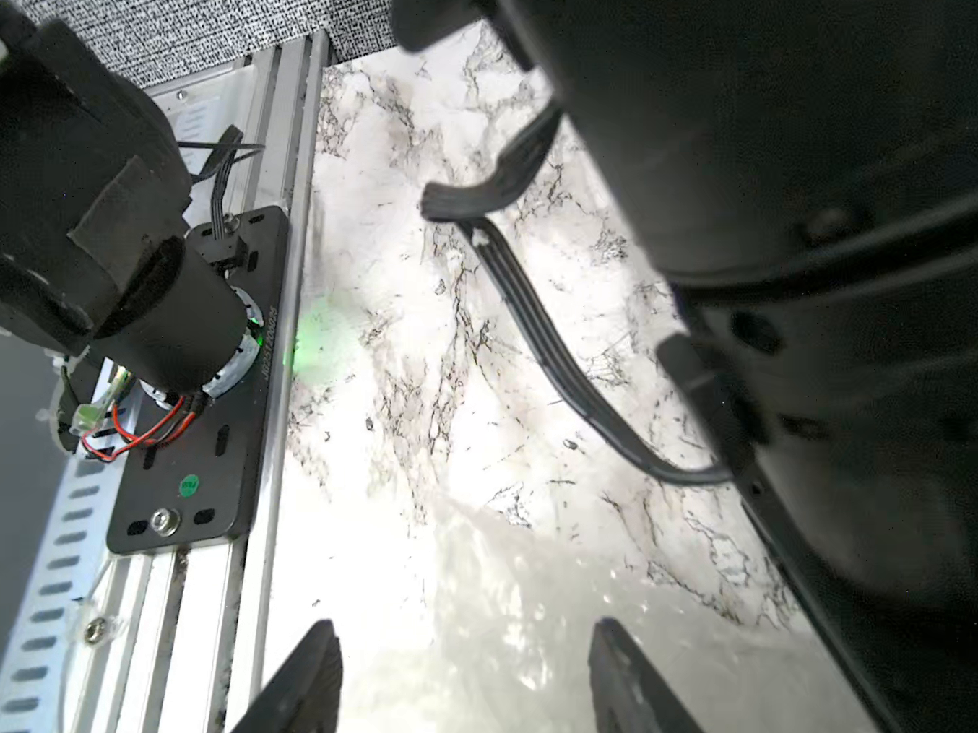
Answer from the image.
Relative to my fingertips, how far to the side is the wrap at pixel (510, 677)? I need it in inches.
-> right 0.6 inches
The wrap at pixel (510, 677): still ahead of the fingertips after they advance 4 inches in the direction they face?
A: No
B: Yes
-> A: No
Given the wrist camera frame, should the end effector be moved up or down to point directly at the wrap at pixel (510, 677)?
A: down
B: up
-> A: down
